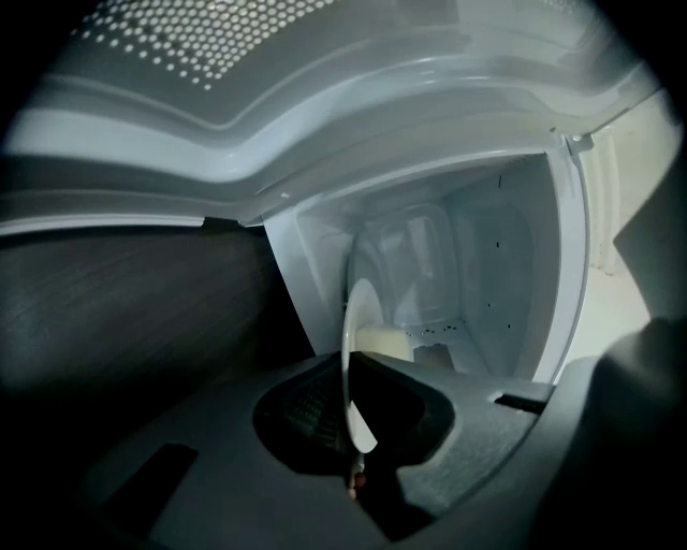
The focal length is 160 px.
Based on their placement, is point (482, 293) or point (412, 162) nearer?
point (412, 162)

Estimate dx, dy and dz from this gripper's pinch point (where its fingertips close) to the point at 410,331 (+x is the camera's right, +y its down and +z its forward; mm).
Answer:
(151, 88, 253)

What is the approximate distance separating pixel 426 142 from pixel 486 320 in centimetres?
30.5

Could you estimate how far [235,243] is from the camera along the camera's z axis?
10.4 cm

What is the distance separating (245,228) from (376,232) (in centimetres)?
27.6

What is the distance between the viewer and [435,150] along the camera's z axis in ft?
0.212

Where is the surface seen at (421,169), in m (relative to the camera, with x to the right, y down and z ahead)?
(0.043, -0.058, 0.077)

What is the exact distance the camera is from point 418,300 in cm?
37.3

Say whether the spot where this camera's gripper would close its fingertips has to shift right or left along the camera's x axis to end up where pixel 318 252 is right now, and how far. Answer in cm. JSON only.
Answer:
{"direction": "left", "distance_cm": 2.9}

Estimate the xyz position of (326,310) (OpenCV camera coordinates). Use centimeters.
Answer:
(-1.4, 3.0, 12.5)

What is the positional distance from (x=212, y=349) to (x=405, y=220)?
0.357m

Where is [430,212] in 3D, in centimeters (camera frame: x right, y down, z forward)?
(17.7, -12.4, 29.9)

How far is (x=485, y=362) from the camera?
202 millimetres

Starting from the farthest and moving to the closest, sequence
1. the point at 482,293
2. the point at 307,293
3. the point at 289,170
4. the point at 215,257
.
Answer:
the point at 482,293 → the point at 307,293 → the point at 215,257 → the point at 289,170

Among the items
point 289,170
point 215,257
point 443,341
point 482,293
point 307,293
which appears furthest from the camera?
point 443,341

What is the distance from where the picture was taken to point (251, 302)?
11.0 centimetres

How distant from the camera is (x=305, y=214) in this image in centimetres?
11.1

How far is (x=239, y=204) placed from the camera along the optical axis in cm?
7.8

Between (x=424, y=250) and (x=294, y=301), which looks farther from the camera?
(x=424, y=250)

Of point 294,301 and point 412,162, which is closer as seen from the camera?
point 412,162

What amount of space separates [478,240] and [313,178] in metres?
0.267

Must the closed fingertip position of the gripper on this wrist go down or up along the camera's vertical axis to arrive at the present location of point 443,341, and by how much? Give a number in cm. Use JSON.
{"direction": "down", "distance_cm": 9.1}

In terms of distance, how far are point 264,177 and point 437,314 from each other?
0.421 m

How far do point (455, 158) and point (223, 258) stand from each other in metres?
0.153

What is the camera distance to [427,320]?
14.51 inches

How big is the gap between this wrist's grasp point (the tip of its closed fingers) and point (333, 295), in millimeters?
47

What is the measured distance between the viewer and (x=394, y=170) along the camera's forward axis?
0.079 metres
